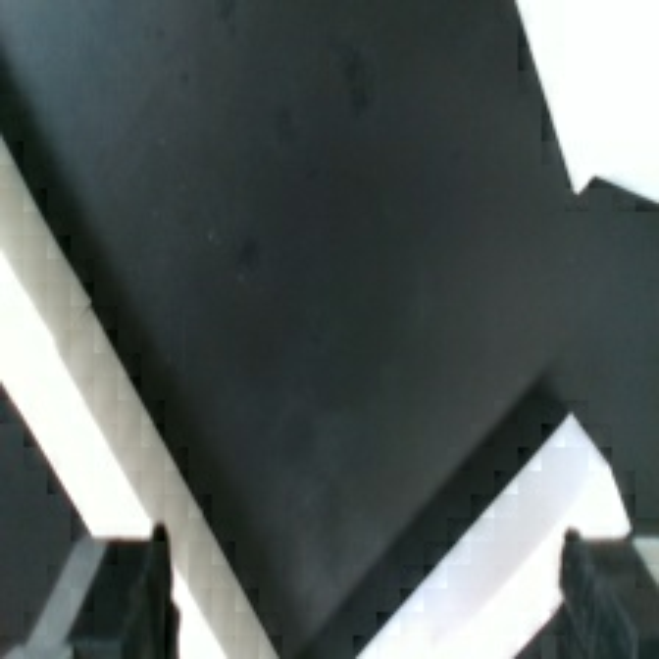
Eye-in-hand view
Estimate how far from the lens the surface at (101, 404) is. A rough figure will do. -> Approx. 18 centimetres
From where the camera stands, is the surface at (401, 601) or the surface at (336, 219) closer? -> The surface at (336, 219)
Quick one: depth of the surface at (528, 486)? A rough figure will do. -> Approx. 21 centimetres
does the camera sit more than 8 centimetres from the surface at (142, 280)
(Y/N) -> Y
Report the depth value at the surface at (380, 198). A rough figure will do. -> Approx. 19 centimetres
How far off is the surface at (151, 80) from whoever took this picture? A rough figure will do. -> Approx. 18 centimetres
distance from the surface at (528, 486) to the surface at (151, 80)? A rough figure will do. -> Approx. 19 centimetres
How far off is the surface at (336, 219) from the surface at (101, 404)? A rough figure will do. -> Approx. 10 centimetres
